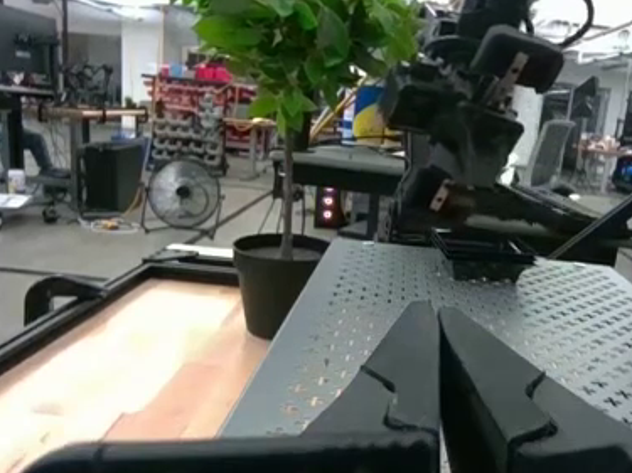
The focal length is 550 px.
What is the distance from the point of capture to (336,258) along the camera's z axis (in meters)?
0.375

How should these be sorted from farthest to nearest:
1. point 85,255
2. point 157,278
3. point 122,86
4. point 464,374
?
point 122,86, point 85,255, point 157,278, point 464,374

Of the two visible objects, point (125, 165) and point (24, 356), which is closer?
point (24, 356)

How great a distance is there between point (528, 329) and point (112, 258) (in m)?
3.241

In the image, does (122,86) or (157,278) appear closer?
(157,278)

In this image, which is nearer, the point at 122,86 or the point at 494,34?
the point at 494,34

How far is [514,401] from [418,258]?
32.5 cm

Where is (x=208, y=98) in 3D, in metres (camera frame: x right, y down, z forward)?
(-0.827, -1.085, 4.434)

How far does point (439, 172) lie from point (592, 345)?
9.66 inches

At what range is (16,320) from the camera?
2.452 metres

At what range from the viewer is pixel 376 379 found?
0.072 metres

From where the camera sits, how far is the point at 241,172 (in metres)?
4.952

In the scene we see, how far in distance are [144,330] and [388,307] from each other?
1.362ft

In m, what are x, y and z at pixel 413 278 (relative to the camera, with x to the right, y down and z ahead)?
(0.062, 0.027, 0.340)

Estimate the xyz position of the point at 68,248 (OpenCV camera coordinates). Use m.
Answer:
(-1.417, 0.069, 3.382)

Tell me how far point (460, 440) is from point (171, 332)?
0.584 metres

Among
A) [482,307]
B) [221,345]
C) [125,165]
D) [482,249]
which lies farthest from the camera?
[125,165]

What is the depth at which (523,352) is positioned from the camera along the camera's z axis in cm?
23.6

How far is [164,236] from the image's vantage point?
373.6cm

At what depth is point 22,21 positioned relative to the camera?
391.9 cm

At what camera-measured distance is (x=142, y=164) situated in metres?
4.104

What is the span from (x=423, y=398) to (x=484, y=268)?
299 mm

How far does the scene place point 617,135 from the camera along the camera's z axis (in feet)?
12.502
